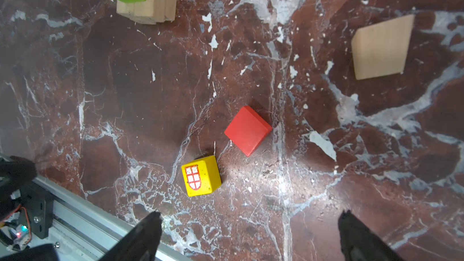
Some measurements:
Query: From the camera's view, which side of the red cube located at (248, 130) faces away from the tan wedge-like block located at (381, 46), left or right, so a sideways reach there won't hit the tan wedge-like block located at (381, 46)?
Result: left
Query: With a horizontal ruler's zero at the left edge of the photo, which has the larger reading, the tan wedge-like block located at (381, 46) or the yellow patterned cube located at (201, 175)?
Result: the tan wedge-like block
